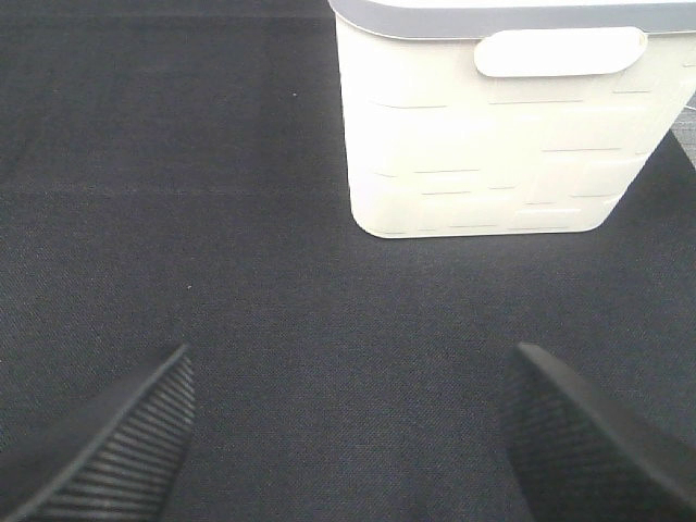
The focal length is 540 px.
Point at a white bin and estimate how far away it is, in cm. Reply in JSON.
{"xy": [506, 121], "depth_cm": 32.0}
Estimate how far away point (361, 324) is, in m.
0.379
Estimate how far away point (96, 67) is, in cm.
55.8
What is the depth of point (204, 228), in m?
0.431
